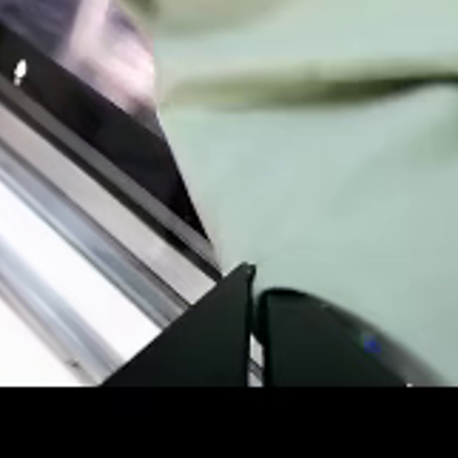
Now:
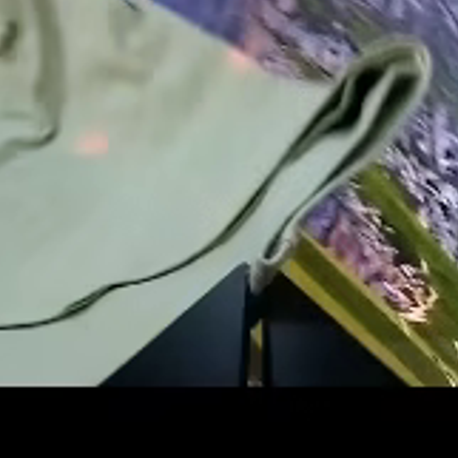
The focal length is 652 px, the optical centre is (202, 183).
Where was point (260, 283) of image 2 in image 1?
on the gripper
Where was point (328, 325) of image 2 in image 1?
on the gripper
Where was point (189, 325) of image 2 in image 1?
on the gripper
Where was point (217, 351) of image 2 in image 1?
on the gripper
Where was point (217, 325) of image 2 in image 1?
on the gripper
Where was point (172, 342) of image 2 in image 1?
on the gripper
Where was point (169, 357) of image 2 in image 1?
on the gripper
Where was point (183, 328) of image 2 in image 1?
on the gripper
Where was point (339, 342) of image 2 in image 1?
on the gripper
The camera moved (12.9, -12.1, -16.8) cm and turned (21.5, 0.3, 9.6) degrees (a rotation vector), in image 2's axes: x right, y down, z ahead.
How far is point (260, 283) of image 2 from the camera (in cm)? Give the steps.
In image 1: it moves with the camera, so can't triangulate
Depth: about 15.1 cm
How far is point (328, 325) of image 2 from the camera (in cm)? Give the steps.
In image 1: it moves with the camera, so can't triangulate
Depth: about 12.6 cm
